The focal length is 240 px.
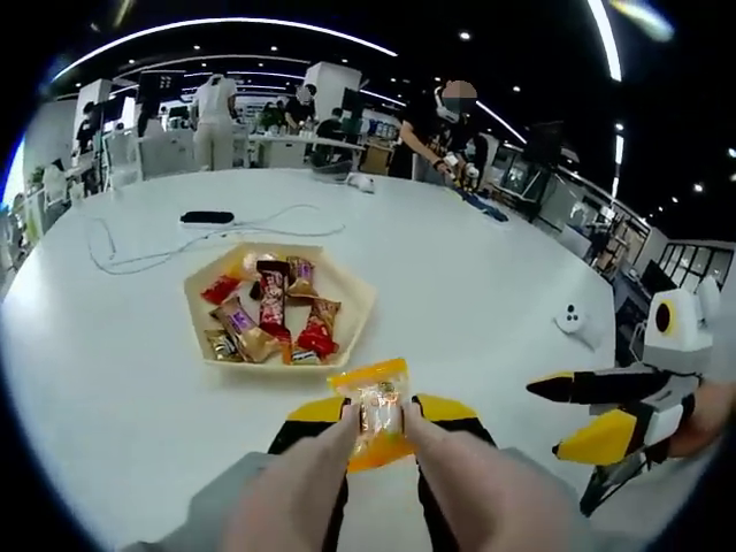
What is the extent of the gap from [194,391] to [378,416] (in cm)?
15.9

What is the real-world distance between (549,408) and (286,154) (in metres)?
2.842

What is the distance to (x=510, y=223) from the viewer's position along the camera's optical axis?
1.050m

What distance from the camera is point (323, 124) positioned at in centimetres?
347.6

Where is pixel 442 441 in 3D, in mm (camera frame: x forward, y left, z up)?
(63, -21, -50)

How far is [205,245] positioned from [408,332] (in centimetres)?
33.4

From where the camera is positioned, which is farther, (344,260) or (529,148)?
(529,148)

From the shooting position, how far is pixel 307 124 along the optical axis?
3087 millimetres

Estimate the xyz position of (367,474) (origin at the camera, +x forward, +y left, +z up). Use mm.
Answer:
(141, 6, -143)

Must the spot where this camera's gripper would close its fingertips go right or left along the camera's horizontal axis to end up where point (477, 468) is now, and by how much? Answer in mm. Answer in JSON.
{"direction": "right", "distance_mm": 29}

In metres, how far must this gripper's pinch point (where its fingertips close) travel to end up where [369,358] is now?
0.116

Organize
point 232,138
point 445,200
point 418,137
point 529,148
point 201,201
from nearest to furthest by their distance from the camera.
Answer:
point 201,201 → point 445,200 → point 418,137 → point 529,148 → point 232,138

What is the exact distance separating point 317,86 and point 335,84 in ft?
1.333

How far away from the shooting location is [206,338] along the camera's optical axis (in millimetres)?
175

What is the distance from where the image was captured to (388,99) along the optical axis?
4.574 meters

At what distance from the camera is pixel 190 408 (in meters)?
0.135

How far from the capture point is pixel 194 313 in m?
0.185

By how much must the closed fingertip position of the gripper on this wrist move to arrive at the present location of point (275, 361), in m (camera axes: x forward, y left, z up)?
(0.072, 0.087, -0.019)

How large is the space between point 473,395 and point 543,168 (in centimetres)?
173.1

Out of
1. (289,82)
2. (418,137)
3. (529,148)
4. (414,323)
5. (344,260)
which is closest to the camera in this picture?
(414,323)

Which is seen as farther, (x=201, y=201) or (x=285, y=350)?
(x=201, y=201)

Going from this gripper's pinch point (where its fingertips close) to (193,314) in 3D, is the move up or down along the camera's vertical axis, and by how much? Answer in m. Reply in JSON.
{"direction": "up", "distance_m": 0.021}

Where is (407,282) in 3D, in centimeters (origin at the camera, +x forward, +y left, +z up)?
(37.0, -4.9, 0.1)

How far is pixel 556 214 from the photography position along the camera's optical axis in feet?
14.551

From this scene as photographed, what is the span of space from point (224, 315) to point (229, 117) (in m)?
2.184

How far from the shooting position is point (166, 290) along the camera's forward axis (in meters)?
0.221

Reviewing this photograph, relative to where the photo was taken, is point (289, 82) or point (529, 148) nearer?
point (529, 148)
